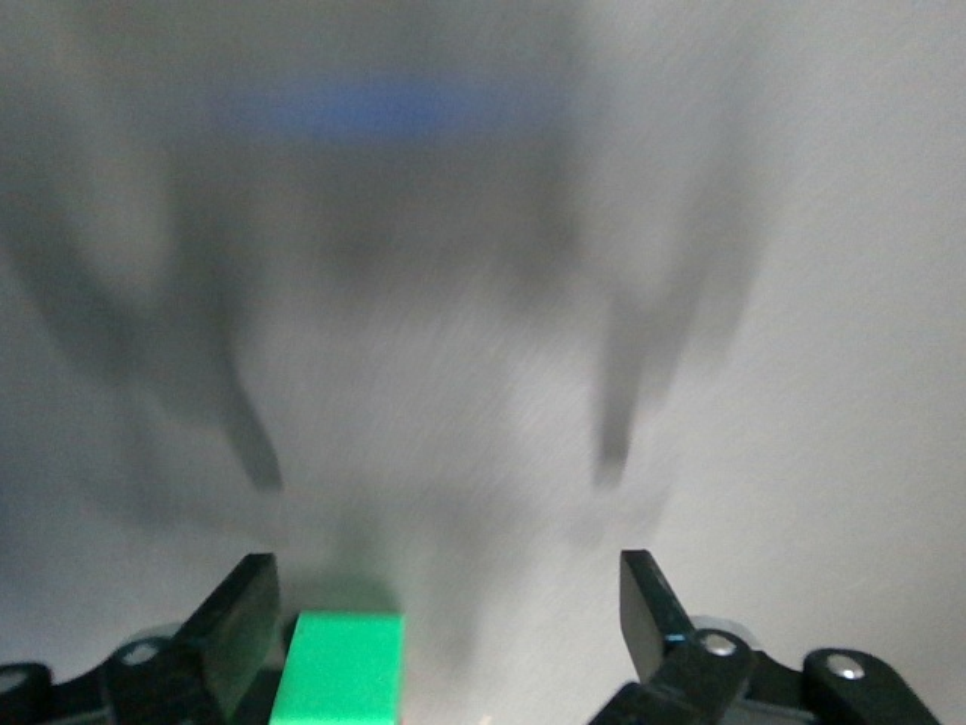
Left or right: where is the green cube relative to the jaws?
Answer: left
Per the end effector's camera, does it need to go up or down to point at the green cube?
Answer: down
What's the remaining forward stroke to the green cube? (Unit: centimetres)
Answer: 0.7
